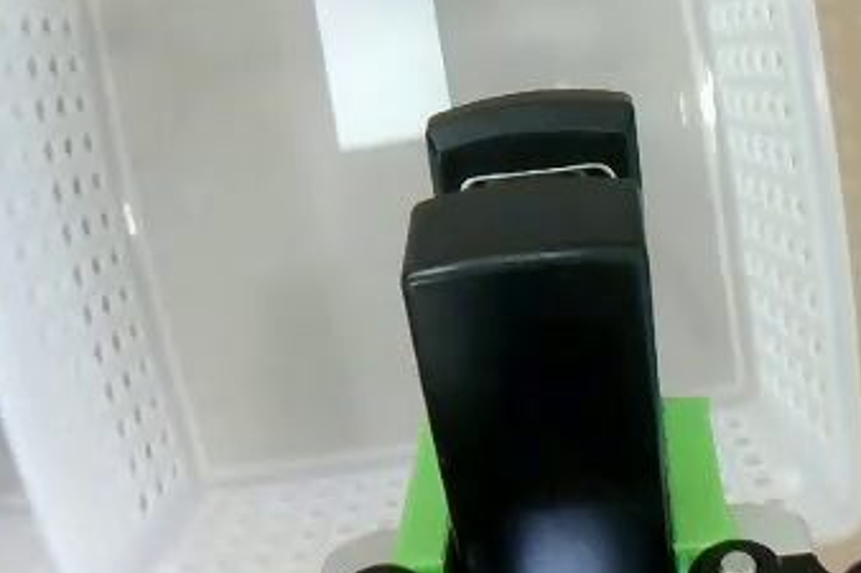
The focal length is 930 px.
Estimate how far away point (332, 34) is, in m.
0.271
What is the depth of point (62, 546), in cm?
22.3
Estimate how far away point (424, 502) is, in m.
0.124
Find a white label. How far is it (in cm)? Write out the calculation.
Pixel: (378, 16)
Edges: (327, 66), (440, 48)
Apparent span = √((440 - 327)² + (66 - 48)²) = 114 px
Actual span ≈ 3.5 cm
Depth = focal length × actual span / apparent span = 930 × 3.5 / 114 = 28.6 cm
